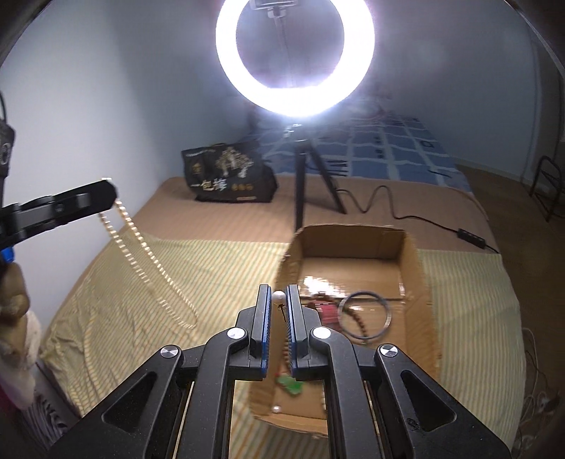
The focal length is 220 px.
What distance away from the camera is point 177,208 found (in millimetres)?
568

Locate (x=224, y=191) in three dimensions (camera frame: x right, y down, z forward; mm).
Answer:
(-133, -106, 522)

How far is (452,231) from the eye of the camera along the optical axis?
33.2cm

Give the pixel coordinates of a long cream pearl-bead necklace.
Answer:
[141, 244]

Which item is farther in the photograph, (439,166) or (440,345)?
(439,166)

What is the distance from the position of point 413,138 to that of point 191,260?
3.290 ft

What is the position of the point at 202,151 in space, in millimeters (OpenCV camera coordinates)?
(-185, -203, 484)

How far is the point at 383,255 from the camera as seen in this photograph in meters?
0.311

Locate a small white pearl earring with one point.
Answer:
(278,295)

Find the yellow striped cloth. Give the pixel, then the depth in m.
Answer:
(177, 268), 0.388 m

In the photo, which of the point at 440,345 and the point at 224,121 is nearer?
the point at 440,345

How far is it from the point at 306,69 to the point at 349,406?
0.339 meters

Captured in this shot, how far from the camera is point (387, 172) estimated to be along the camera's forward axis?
556mm

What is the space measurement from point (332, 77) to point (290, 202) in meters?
0.306

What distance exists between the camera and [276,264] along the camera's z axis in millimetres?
356

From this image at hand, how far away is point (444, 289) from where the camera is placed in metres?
0.249

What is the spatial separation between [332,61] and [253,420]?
445mm

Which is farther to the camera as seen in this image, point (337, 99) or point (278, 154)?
point (278, 154)

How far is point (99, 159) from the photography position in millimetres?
447

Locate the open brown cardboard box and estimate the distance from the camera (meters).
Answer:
(411, 254), 0.253 meters

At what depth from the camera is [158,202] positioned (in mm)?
624
